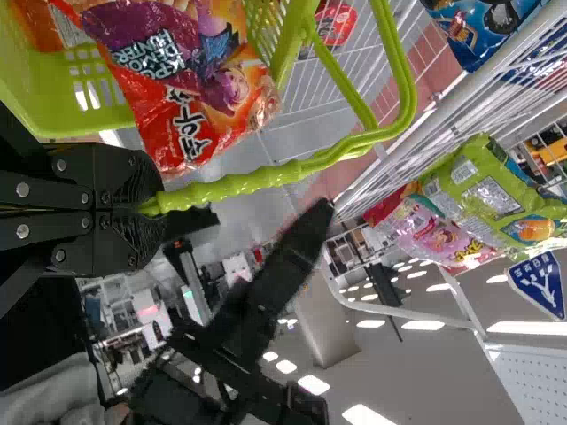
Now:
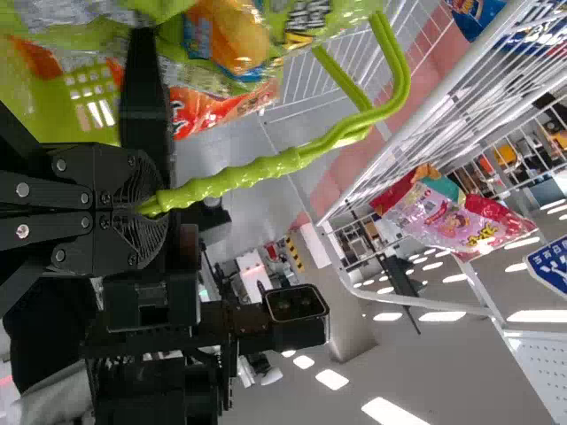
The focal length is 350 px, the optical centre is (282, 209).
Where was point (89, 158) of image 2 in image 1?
on the gripper
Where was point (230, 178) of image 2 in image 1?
moved
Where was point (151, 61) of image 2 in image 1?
moved
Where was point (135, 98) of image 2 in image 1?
moved
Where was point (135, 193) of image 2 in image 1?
on the gripper
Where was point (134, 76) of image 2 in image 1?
moved
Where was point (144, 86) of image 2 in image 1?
moved
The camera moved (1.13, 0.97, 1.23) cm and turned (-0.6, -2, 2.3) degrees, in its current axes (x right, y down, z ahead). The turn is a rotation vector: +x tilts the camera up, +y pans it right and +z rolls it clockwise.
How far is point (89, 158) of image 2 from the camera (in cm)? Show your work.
Same point in image 1: it moves with the camera, so can't triangulate
Depth ≈ 12.8 cm
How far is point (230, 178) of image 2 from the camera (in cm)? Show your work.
Same point in image 1: it moved, so can't triangulate
Depth ≈ 17.2 cm
